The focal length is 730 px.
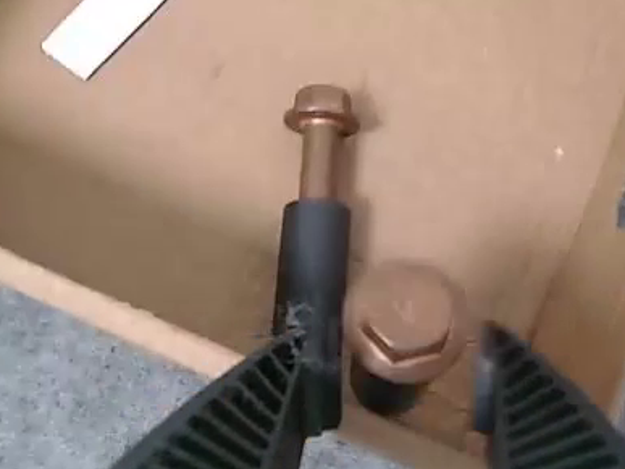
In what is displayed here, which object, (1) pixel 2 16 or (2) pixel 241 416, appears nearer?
(2) pixel 241 416

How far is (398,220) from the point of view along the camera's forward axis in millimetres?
204

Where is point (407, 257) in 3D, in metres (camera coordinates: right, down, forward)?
(0.026, 0.007, 0.201)

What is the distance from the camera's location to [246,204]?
0.677 feet

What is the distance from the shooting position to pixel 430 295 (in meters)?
0.106

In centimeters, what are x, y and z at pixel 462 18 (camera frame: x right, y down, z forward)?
(4.6, -6.6, 21.8)

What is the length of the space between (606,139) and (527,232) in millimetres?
38

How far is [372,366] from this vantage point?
10.6 cm

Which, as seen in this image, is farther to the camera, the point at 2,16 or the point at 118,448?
the point at 2,16

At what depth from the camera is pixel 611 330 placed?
14.6cm

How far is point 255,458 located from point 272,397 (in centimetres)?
1.3

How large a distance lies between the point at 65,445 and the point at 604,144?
0.547 feet

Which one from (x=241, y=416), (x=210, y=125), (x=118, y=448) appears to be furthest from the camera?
(x=210, y=125)

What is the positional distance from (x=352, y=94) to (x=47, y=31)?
0.090 metres

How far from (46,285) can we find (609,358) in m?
0.105

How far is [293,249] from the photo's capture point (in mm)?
187

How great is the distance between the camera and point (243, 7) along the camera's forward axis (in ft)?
0.720

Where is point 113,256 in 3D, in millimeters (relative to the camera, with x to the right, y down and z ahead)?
(-53, 6, 204)

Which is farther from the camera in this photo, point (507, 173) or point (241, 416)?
point (507, 173)

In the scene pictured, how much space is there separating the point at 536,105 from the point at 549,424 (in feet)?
0.436

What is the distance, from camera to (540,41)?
216 millimetres

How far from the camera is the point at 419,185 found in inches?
8.12

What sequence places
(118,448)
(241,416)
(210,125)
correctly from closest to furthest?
(241,416) < (118,448) < (210,125)
